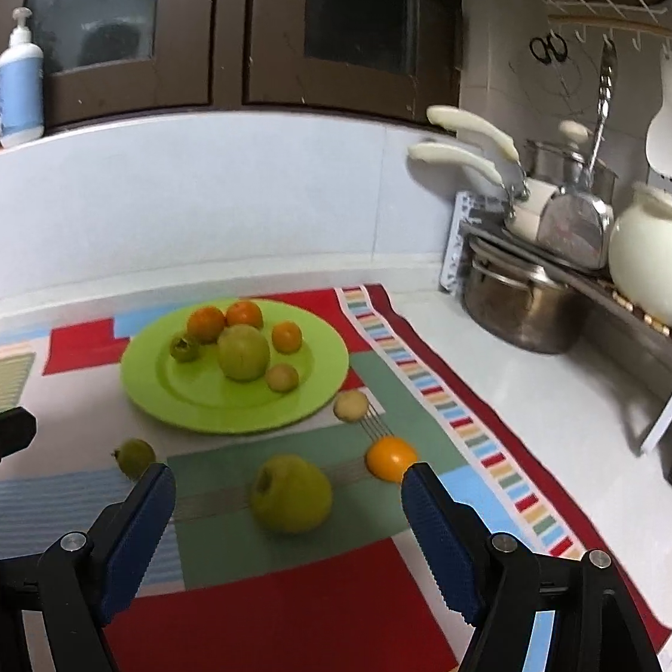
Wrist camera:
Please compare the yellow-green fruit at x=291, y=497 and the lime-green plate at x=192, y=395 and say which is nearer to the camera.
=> That would be the yellow-green fruit.
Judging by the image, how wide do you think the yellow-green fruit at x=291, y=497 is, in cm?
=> Maybe 4.9 centimeters.
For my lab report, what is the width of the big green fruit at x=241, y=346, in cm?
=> About 4.7 centimeters.
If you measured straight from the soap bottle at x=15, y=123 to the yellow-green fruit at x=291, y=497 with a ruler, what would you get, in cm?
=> Estimated: 47.3 centimeters.
